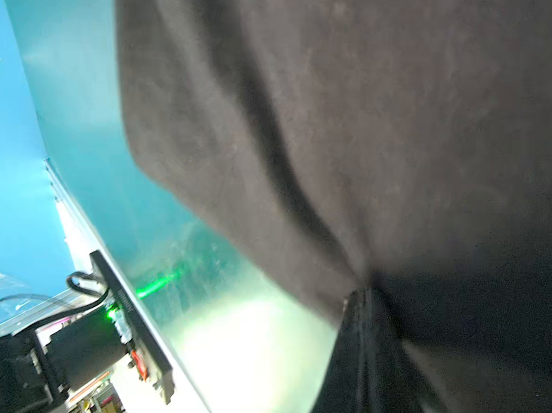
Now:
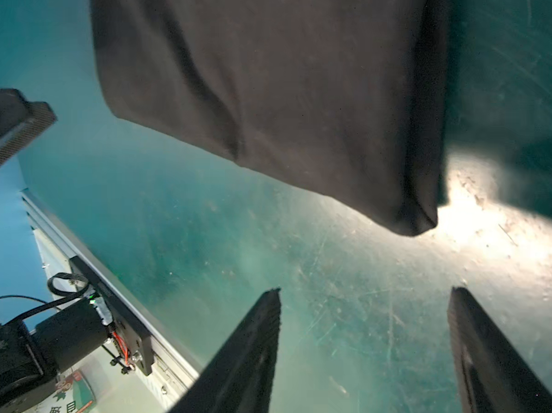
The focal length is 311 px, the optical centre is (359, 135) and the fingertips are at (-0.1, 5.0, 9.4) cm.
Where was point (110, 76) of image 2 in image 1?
[140, 128]
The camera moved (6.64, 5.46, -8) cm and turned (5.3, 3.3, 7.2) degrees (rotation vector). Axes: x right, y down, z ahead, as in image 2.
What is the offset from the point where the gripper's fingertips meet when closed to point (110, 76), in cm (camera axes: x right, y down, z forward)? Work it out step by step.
In image 1: (140, 128)
Lens distortion: small
Without the rotation = (140, 128) rotated by (-5.3, -3.3, -7.2) degrees = (113, 187)
Shift in y = 187 - 76 = 111 px
Pixels from centre = 187 - 135 = 52 px
Depth = (focal length * move down - pixels from centre * move ahead) / shift = (311 * 5.46 - 52 * (-8)) / 111 = (1698.06 - (-416)) / 111 = 2114.06 / 111 = 19.0 cm
Right of the camera ~ -15.3 cm
Down from the camera ~ -3.4 cm
Offset = (right, down, depth) - fingertips = (-15.3, -3.4, 19.0) - (-0.1, 5.0, 9.4) = (-15.2, -8.4, 9.6) cm
Would closing now pinch that exact spot? no
